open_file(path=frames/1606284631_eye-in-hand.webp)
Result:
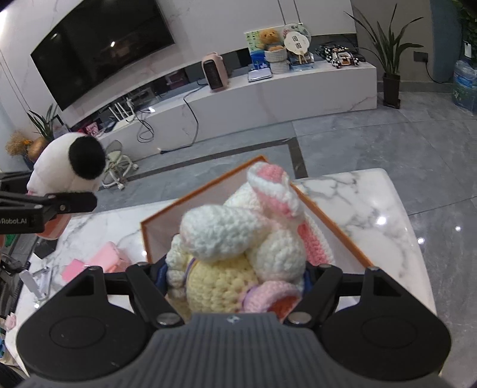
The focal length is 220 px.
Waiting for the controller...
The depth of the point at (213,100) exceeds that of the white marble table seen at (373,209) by 93 centimetres.
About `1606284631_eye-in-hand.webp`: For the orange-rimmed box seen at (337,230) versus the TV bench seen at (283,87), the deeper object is the TV bench.
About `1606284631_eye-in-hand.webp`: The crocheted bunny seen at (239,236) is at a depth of 9 centimetres.
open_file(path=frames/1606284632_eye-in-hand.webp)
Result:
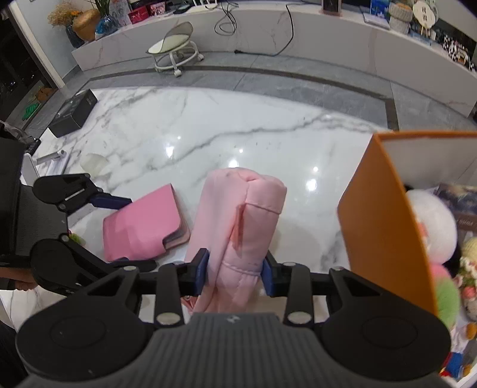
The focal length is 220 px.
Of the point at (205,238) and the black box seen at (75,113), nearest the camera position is the point at (205,238).
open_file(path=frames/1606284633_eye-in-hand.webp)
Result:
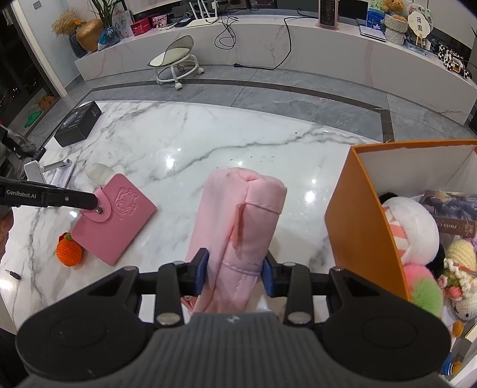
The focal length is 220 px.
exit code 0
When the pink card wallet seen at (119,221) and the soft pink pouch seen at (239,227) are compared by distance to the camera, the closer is the soft pink pouch.
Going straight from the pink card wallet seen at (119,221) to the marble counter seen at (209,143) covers 18 centimetres.
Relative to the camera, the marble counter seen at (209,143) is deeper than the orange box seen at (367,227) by 20 centimetres.
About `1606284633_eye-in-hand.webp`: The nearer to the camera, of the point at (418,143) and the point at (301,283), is the point at (301,283).
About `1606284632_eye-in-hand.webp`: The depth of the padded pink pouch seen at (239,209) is 11 centimetres.
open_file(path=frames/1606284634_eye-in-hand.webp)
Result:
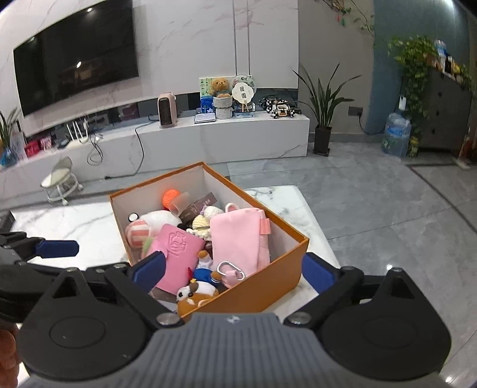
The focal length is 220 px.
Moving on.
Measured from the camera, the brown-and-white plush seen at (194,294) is 27 centimetres away.
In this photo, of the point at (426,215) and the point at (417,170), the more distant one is the point at (417,170).
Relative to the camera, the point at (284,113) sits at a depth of 150 centimetres.
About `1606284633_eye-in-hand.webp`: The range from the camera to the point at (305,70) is 110 centimetres.
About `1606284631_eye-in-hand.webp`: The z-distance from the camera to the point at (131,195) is 133 centimetres.
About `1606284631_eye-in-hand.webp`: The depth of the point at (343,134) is 110 centimetres.
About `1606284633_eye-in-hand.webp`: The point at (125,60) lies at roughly 145 centimetres from the camera.
